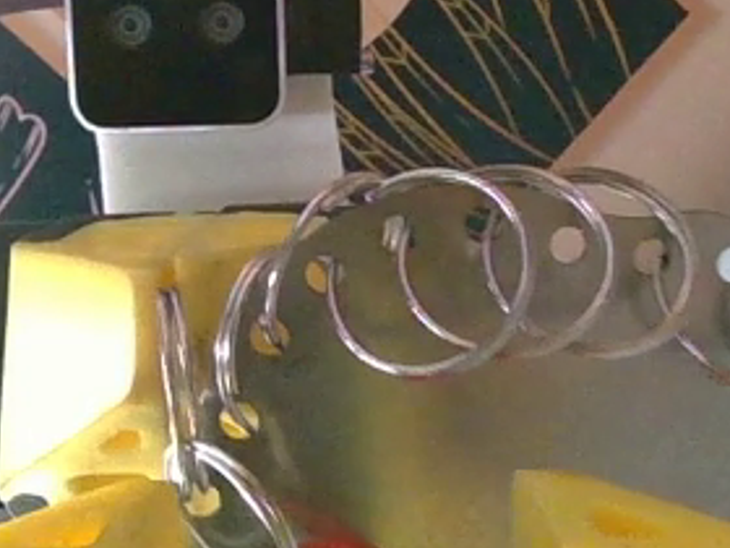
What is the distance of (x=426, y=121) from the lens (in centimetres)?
76.6

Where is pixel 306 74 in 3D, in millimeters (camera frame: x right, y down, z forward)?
(-12, -41, 208)

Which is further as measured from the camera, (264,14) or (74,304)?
(264,14)

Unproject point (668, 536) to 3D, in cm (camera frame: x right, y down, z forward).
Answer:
(2.2, 1.9, 7.9)

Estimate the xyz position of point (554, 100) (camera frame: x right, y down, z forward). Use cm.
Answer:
(14.2, -13.1, 77.3)

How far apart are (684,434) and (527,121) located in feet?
2.153

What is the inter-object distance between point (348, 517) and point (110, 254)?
0.043 meters

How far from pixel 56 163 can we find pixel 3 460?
0.644 m

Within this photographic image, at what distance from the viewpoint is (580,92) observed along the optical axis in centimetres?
77.3

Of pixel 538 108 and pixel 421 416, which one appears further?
pixel 538 108

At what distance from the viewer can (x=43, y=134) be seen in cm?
73.8

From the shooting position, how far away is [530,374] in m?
0.130

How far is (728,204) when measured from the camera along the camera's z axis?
796mm

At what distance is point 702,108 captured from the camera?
78.3 cm

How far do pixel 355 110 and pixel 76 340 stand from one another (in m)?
0.649

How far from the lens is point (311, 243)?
12.2cm

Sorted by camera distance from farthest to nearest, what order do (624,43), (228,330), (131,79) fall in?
(624,43) → (131,79) → (228,330)

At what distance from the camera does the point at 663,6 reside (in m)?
0.767

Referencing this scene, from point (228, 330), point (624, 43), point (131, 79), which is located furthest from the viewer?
point (624, 43)

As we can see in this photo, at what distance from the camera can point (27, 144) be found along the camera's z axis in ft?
2.421

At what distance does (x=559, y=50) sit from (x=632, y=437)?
2.194ft

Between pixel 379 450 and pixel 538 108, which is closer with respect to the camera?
pixel 379 450

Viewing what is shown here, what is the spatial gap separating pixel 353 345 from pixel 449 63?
2.174 ft
